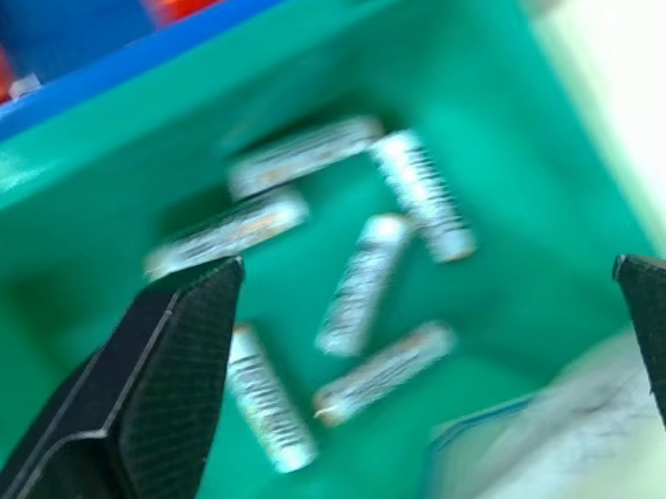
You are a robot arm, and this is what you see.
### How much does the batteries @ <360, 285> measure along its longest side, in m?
~0.054 metres

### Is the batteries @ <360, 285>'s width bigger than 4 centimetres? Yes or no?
No

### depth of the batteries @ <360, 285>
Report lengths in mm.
~189 millimetres

